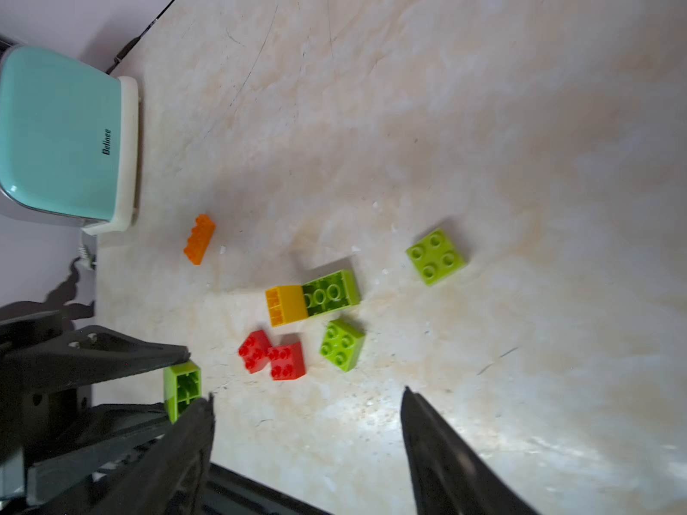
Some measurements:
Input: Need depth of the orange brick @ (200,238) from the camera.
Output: Roughly 15.1 inches from the viewpoint.
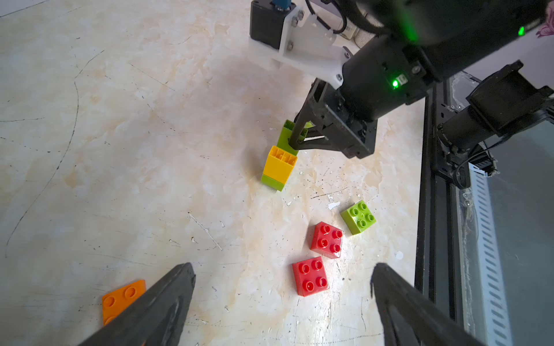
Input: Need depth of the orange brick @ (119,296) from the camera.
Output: Roughly 7.0 inches from the viewpoint.
